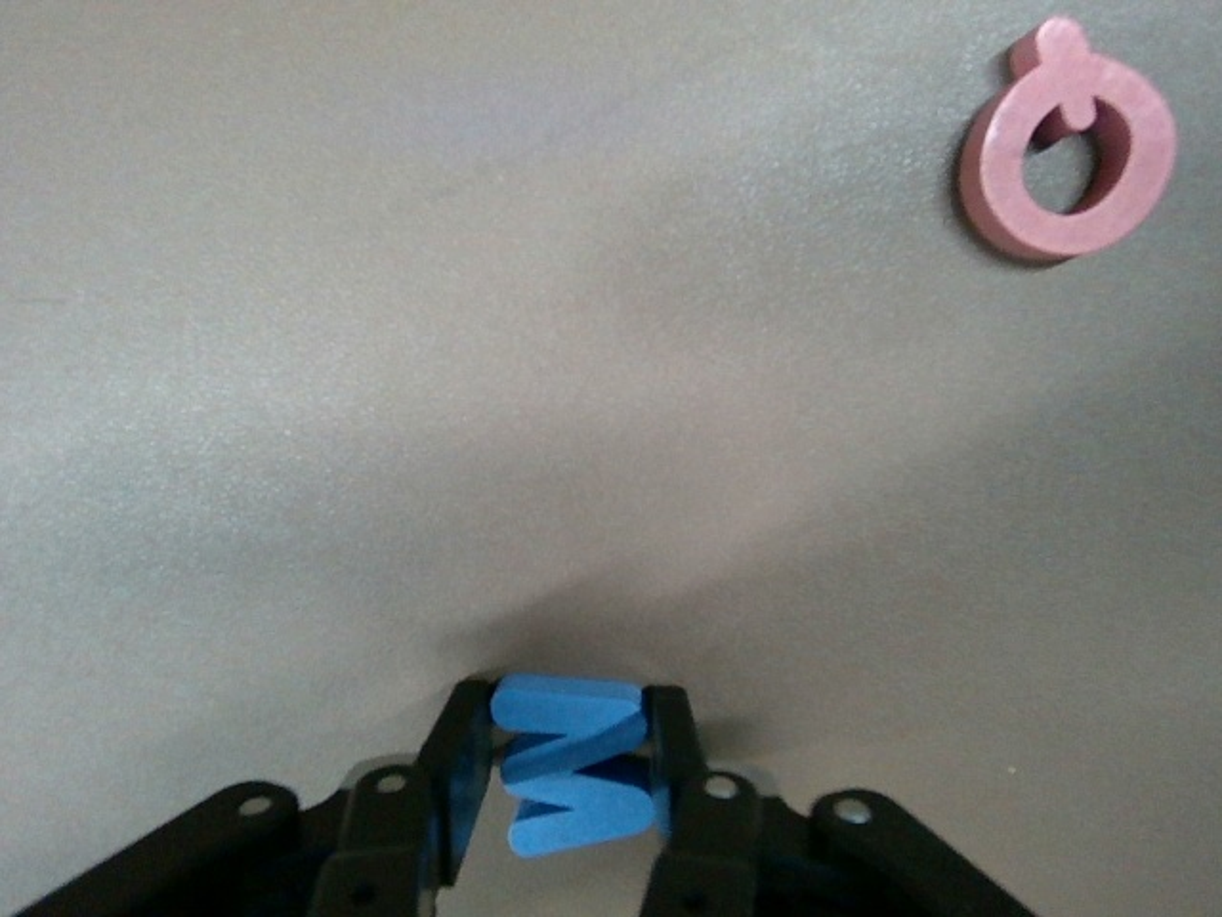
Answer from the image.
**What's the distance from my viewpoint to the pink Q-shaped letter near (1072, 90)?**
around 125 mm

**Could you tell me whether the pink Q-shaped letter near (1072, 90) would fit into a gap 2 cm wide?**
no

